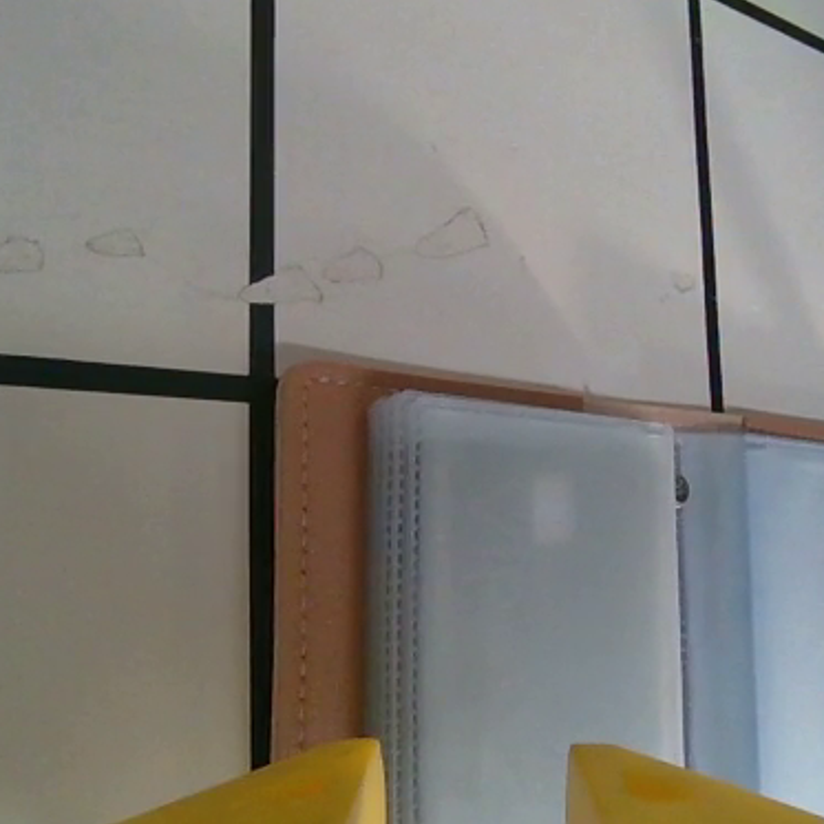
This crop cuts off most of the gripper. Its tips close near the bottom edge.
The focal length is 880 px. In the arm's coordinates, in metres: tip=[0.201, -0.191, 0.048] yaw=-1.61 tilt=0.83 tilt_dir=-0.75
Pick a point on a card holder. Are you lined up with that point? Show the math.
Card holder: at (575, 573)
Going straight down, the gripper lands at: (321, 736)
Error right in the picture ≈ 0.040 m
Error up in the picture ≈ 0.023 m
Picture right, in the arm's axes = (cos(yaw), sin(yaw)) = (cos(-1.61), sin(-1.61)) = (-0.039, -0.999)
Picture up, in the arm's axes = (-sin(yaw), cos(yaw)) = (0.999, -0.039)
Move = error right × picture right + error up × picture up = 0.040 × (-0.039, -0.999) + 0.023 × (0.999, -0.039) = (0.021, -0.041) m
New position = tip + move = (0.201, -0.191) + (0.021, -0.041) = (0.222, -0.232) m
Distance to move = √(0.021² + (-0.041)²) = 0.046 m
Lined up (within 0.02 m)? 0.046 ≥ 0.02, so no
